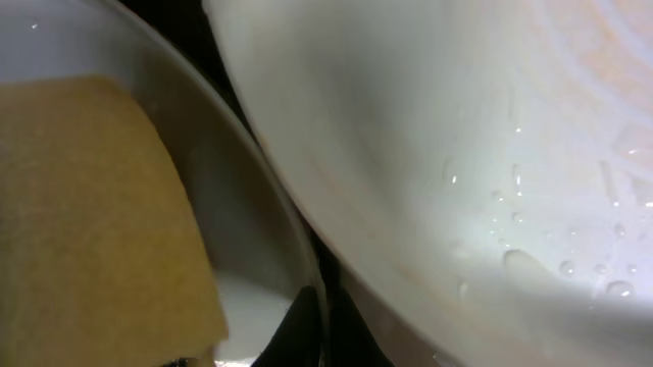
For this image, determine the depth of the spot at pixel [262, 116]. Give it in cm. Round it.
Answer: 8
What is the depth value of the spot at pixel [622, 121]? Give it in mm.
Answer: 68
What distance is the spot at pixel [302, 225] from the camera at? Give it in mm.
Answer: 92
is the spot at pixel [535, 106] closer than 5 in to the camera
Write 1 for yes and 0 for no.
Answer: 1
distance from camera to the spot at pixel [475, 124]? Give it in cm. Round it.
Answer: 8
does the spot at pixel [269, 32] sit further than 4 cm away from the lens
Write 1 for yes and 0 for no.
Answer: 1
